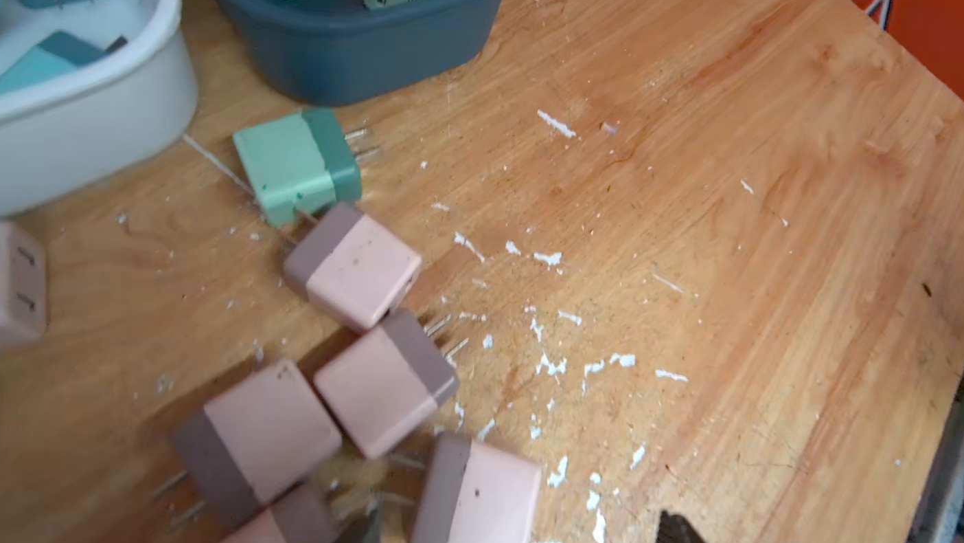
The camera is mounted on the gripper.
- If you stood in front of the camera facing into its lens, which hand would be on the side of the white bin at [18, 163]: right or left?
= right
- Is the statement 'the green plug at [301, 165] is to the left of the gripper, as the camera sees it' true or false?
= true
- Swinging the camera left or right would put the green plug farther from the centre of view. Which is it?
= right
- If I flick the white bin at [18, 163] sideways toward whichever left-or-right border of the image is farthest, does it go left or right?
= right
